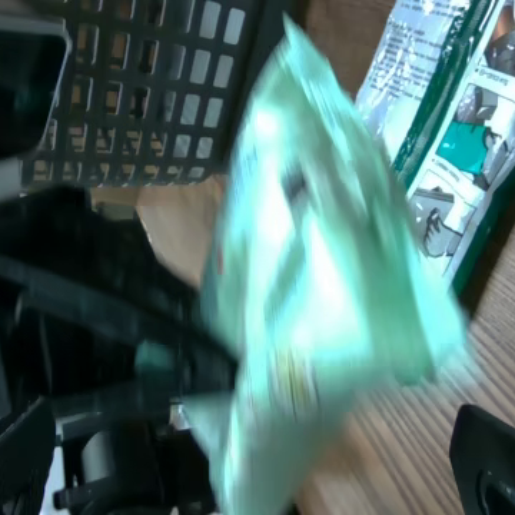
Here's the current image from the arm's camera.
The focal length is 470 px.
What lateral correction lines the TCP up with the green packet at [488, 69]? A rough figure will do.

11 cm right

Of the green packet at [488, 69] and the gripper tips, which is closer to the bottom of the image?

the gripper tips

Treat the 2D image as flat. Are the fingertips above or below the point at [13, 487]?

above

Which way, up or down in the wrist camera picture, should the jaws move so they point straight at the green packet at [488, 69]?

up

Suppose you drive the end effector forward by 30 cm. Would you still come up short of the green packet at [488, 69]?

no

